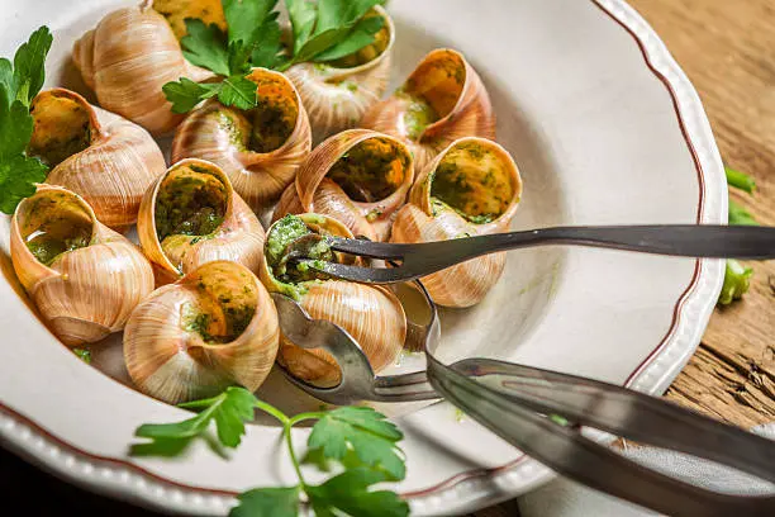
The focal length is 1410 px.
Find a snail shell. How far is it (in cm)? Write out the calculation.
Location: (341, 311)
Edge pixels: (277, 223), (375, 371)
Apparent span = √((375 − 277)² + (371 − 223)²) = 178 px
Real span ≈ 4.0 cm
Distance from the camera = focal length × real span ÷ apparent span = 1410 × 4.0 ÷ 178 = 31.7 cm
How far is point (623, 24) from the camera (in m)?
0.37
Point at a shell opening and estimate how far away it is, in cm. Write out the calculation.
Location: (189, 205)
Edge pixels: (162, 250), (209, 171)
Apparent span = √((209 − 162)² + (250 − 171)²) = 92 px
Real span ≈ 2.2 cm
Distance from the camera = focal length × real span ÷ apparent span = 1410 × 2.2 ÷ 92 = 33.7 cm
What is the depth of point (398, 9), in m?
0.38
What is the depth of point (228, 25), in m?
0.36
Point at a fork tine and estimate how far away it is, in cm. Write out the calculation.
Location: (360, 273)
Edge pixels: (299, 262), (413, 279)
Apparent span = √((413 − 299)² + (279 − 262)²) = 115 px
Real span ≈ 2.6 cm
Distance from the camera = focal length × real span ÷ apparent span = 1410 × 2.6 ÷ 115 = 31.9 cm
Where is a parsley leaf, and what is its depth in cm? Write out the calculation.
Location: (212, 411)
Edge pixels: (136, 435), (255, 406)
Apparent span = √((255 − 136)² + (435 − 406)²) = 122 px
Real span ≈ 2.5 cm
Distance from the camera = focal length × real span ÷ apparent span = 1410 × 2.5 ÷ 122 = 28.9 cm
